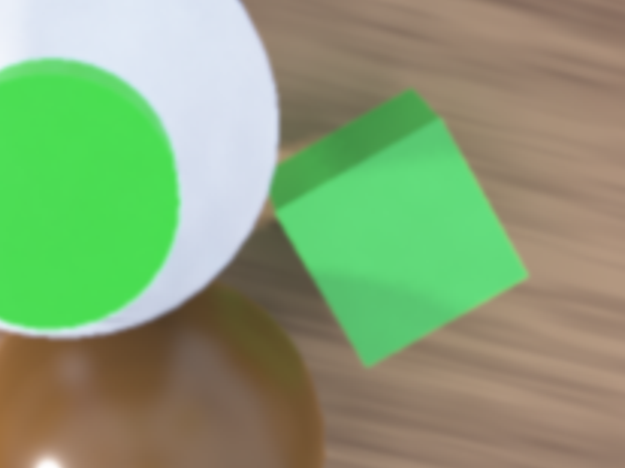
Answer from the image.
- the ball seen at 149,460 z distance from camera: 30.6 cm
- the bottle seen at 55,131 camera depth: 20.3 cm
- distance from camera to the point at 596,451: 38.5 cm
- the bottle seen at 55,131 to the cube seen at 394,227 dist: 13.8 cm
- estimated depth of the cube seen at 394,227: 33.3 cm
